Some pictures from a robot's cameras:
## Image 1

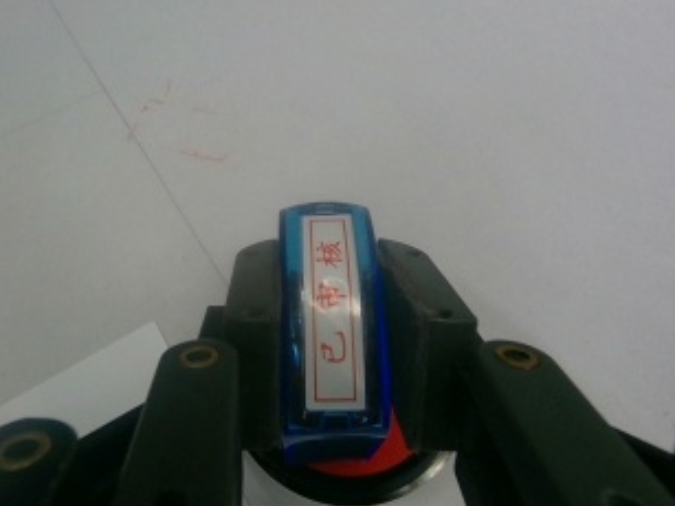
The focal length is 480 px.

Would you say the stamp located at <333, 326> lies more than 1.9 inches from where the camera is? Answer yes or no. Yes.
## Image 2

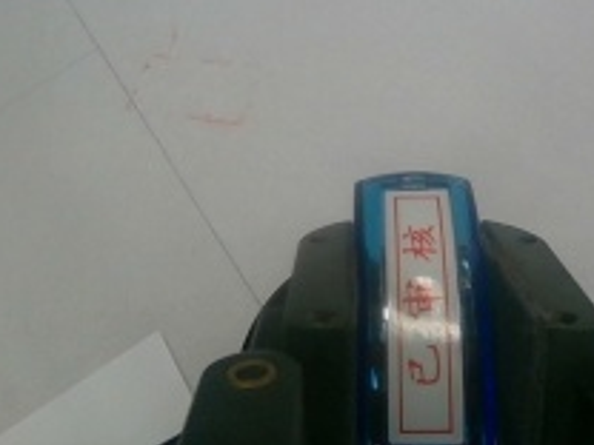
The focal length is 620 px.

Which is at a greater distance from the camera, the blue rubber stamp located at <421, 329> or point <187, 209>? Point <187, 209>.
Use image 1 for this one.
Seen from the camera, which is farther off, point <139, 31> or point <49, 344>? Point <139, 31>.
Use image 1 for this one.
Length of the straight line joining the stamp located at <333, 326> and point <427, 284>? About 0.7 inches.
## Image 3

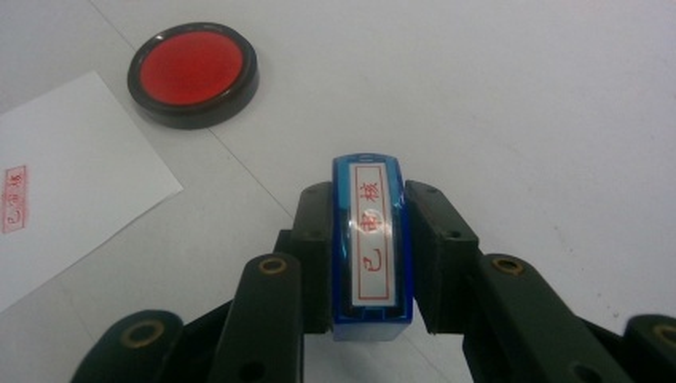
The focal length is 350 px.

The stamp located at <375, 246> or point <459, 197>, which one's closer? The stamp located at <375, 246>.
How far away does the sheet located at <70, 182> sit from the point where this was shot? About 6.6 inches.
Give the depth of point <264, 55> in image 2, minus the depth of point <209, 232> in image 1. 1.5 inches.
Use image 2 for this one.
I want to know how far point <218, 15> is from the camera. About 8.7 inches.
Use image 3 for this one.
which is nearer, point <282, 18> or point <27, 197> Point <27, 197>.
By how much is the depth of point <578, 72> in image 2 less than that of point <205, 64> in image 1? 1.3 inches.
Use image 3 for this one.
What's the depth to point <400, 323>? About 3.2 inches.
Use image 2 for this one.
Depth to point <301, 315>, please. About 3.0 inches.
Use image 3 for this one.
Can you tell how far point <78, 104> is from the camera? About 7.5 inches.
